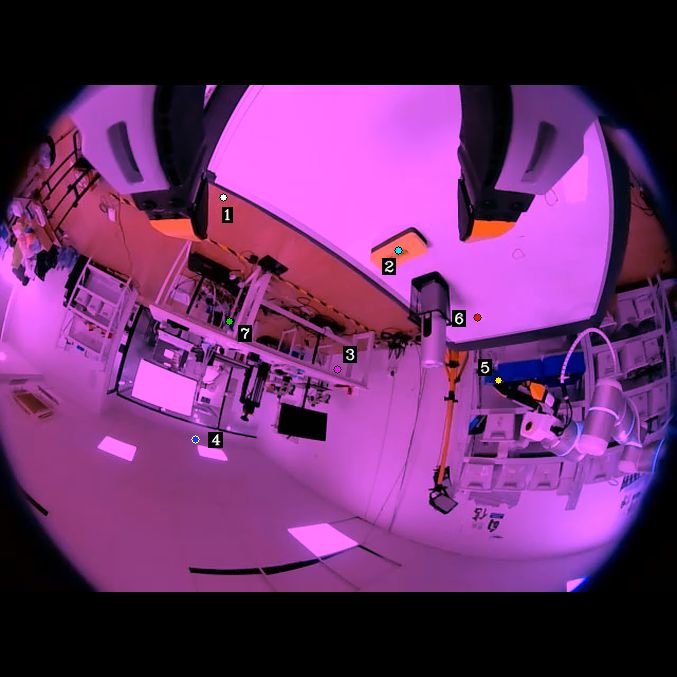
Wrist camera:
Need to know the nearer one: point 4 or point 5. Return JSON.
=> {"estimate": "point 5"}
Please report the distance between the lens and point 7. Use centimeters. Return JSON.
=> {"estimate_cm": 225}
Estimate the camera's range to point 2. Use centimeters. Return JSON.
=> {"estimate_cm": 37}
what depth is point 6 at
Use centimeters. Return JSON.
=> {"estimate_cm": 55}
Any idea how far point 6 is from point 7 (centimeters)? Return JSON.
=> {"estimate_cm": 230}
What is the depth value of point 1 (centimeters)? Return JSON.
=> {"estimate_cm": 116}
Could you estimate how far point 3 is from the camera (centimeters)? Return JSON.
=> {"estimate_cm": 386}
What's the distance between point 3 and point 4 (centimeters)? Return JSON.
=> {"estimate_cm": 384}
